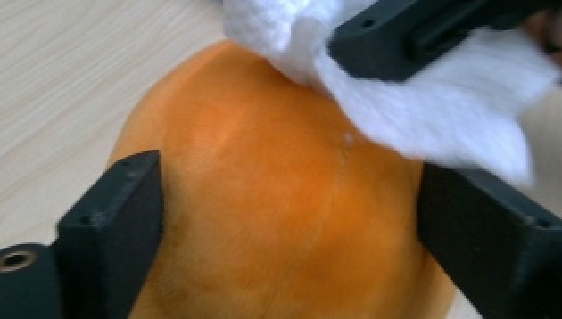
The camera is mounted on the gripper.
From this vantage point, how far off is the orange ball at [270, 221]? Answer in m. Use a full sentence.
The distance between the camera and the orange ball at [270, 221] comes out to 0.093 meters.
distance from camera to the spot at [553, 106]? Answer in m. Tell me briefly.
The spot at [553, 106] sits 0.268 meters from the camera.
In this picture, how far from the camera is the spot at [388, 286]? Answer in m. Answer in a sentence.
The range from the camera to the spot at [388, 286] is 0.088 meters.
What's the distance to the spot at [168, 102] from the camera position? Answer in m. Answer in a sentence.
The camera sees the spot at [168, 102] at a depth of 0.100 meters.
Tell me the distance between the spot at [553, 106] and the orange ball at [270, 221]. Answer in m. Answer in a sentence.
The vector from the spot at [553, 106] to the orange ball at [270, 221] has a length of 0.259 meters.
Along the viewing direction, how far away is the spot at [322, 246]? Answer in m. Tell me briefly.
The spot at [322, 246] sits 0.094 meters from the camera.
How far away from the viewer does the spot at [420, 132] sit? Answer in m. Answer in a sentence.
The range from the camera to the spot at [420, 132] is 0.100 meters.
